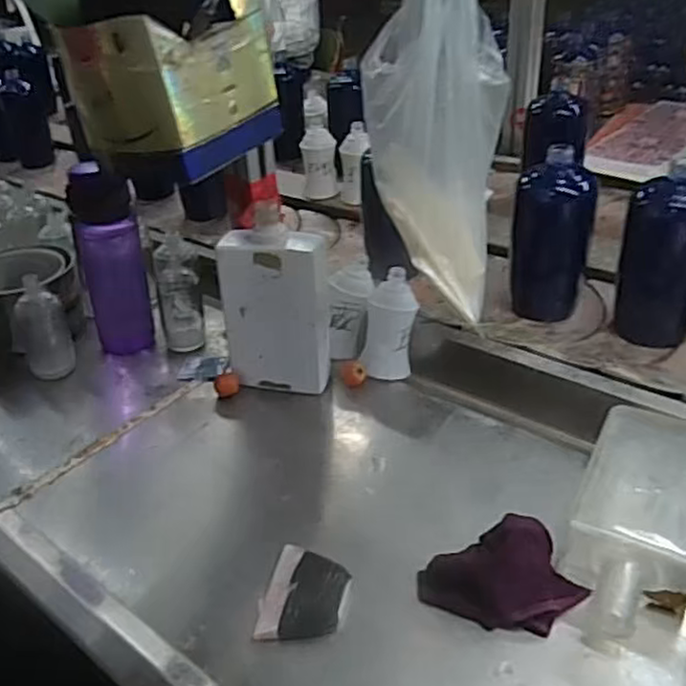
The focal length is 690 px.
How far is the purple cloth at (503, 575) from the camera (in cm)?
50.6
